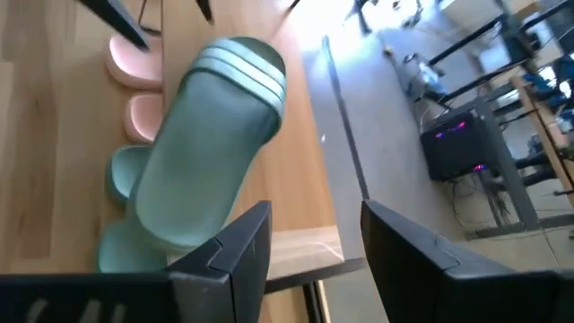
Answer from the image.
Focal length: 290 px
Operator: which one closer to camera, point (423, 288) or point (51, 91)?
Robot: point (423, 288)
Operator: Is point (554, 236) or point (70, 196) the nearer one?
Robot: point (70, 196)
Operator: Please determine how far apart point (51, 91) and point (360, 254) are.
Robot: 1.73 meters
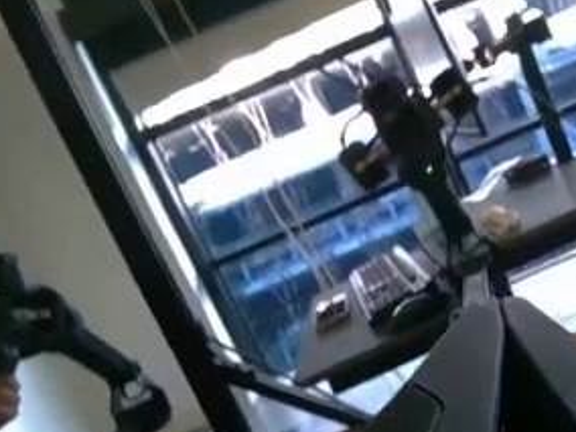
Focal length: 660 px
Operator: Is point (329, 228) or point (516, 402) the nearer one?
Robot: point (516, 402)
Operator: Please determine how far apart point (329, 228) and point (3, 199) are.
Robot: 1.71 meters
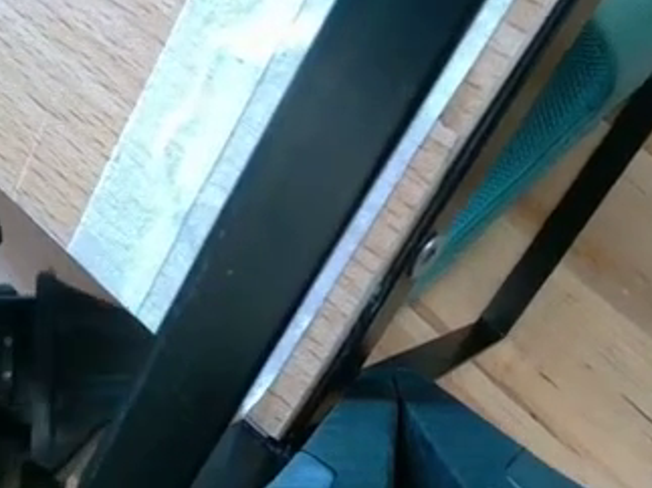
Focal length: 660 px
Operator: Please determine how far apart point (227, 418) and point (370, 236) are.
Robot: 0.04 meters
